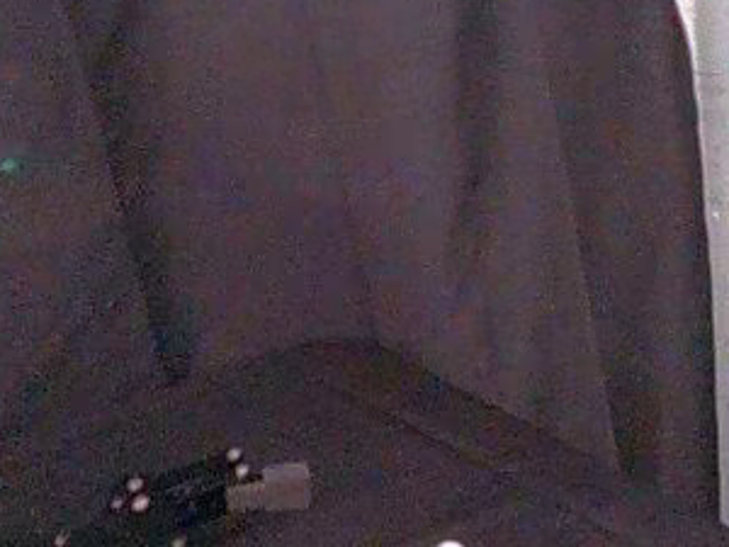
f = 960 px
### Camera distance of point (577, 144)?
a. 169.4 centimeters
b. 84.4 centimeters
b

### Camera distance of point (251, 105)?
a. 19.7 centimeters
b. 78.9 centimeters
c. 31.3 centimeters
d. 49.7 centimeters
b

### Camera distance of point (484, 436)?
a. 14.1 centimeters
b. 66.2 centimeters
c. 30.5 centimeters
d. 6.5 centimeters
b

